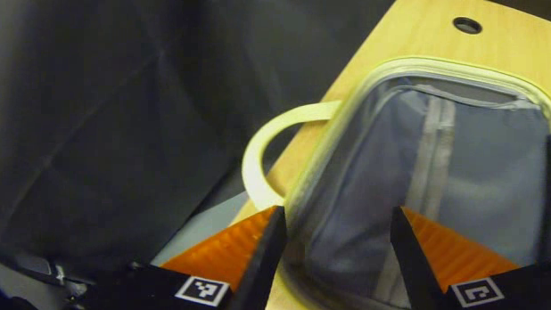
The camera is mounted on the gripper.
Prompt: How distant is the surface at (217, 155) from the surface at (407, 138) in centimeters?
Response: roughly 72.5cm

Prompt: Please tell me the depth of the surface at (254, 265) as seen from the camera. (in centimeters)
Response: roughly 10.5cm

Prompt: How far is the surface at (385, 230) from where the picture was taken in centimeters?
Response: roughly 21.3cm

Prompt: Between the surface at (480, 52) and the surface at (217, 155), which is further from where the shot was taken?
Response: the surface at (217, 155)

Prompt: Would the surface at (407, 138) be more than 14cm from the camera in this shot? Answer yes or no.
Response: yes

